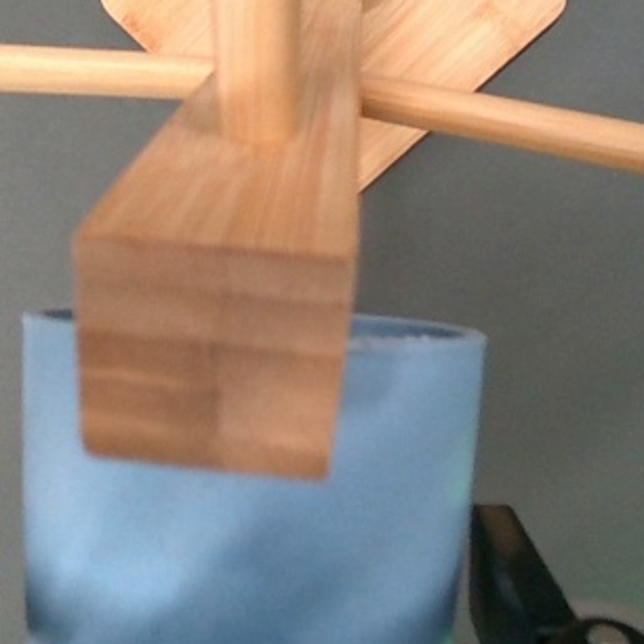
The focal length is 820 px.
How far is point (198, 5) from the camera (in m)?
0.382
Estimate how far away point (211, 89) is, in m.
0.113
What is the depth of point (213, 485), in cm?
10.0
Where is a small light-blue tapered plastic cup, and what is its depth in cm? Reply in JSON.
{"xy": [217, 611], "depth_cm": 10.3}
